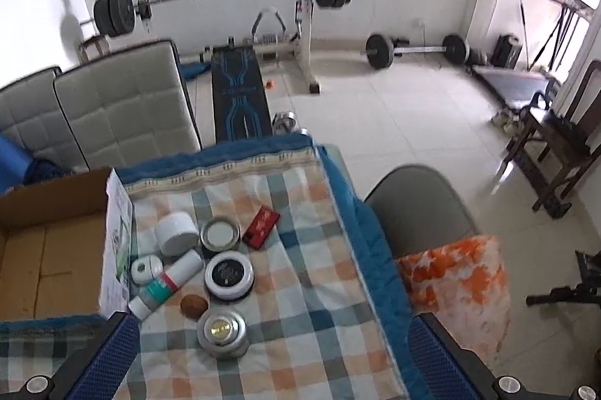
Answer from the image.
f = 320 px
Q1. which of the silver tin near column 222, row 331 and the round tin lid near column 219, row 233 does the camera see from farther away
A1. round tin lid

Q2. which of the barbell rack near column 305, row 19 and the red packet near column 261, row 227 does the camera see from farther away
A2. barbell rack

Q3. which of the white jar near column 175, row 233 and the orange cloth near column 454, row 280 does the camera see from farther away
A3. white jar

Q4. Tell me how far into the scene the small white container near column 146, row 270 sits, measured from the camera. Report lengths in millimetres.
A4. 468

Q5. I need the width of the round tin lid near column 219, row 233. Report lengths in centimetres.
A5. 6.2

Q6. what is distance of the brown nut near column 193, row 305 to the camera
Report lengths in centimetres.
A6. 43.4

